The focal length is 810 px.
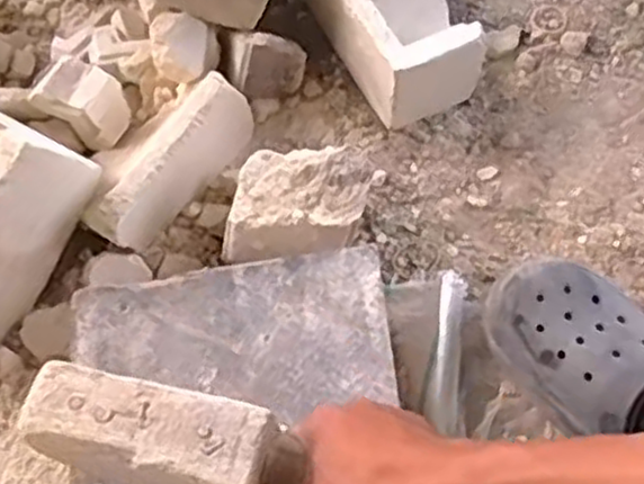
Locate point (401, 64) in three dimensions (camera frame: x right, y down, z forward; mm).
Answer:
(70, -155, 701)

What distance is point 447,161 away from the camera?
772 millimetres

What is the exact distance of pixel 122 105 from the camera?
761 mm

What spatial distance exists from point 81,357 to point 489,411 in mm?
325

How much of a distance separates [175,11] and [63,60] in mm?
110

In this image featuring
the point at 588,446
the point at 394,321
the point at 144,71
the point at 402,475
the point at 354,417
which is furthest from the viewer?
the point at 144,71

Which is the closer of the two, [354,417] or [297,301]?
[354,417]

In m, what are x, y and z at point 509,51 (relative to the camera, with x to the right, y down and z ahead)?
(0.190, -0.193, 0.800)

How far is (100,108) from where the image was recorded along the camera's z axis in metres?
0.747

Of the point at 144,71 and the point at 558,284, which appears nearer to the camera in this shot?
the point at 558,284

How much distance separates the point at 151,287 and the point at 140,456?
0.699ft

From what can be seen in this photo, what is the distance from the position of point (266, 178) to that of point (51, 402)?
0.869 ft

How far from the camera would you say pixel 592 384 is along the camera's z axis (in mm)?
590

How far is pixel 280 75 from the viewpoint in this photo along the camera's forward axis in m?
0.769

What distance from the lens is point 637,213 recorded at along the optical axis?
0.726m

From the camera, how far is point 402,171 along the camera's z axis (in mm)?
772

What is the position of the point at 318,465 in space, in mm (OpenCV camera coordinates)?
(-2, 130, 474)

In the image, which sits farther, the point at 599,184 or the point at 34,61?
the point at 34,61

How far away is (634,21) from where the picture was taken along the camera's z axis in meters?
0.796

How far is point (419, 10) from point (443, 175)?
157 millimetres

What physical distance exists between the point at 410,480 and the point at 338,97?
470mm

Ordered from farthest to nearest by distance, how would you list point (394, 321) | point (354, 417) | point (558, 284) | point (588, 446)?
point (394, 321), point (558, 284), point (354, 417), point (588, 446)

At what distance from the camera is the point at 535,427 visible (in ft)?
2.185
